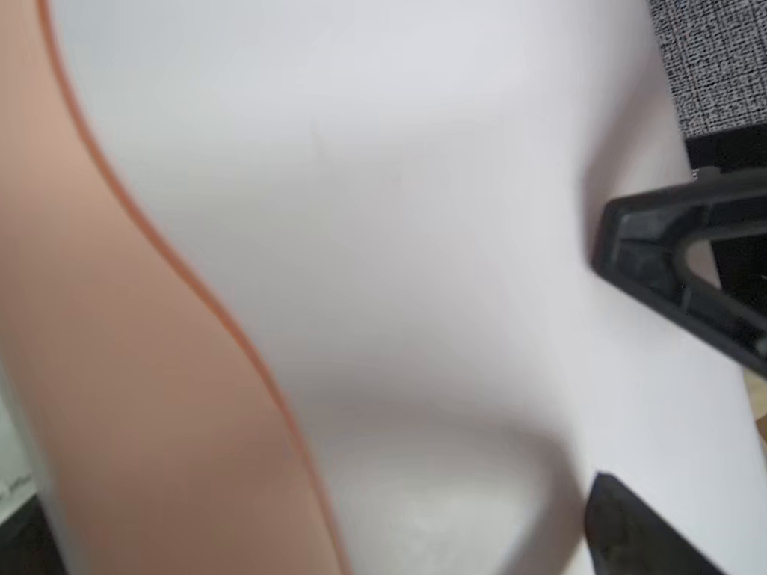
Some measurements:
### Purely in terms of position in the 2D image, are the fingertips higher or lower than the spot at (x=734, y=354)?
The fingertips are lower in the 2D image.

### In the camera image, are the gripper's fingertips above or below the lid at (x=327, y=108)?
In the camera image, the gripper's fingertips are below the lid at (x=327, y=108).

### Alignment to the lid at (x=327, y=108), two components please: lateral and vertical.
It needs 0.1cm to the right and 6.9cm up.

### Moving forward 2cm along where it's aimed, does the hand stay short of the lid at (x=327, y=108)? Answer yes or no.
No.

